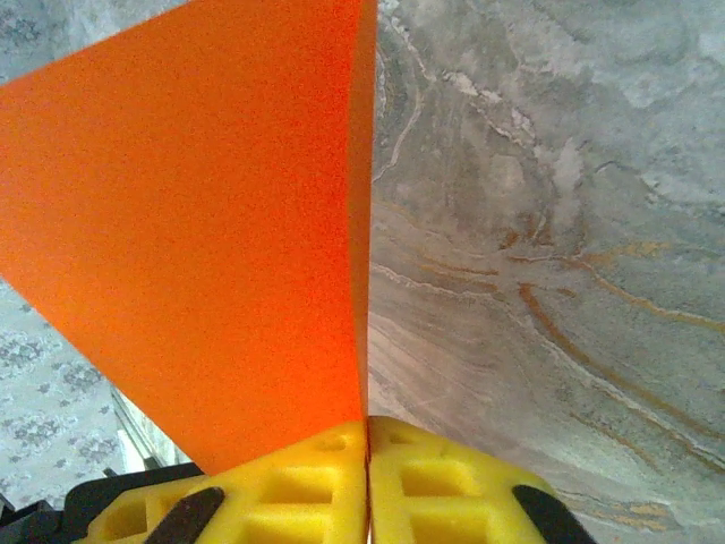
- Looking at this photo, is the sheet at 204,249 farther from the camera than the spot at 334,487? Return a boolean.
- true
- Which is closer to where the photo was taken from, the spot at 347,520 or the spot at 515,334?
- the spot at 347,520
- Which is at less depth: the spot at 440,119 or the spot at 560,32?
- the spot at 560,32
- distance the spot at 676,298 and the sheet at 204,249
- 3.6 inches
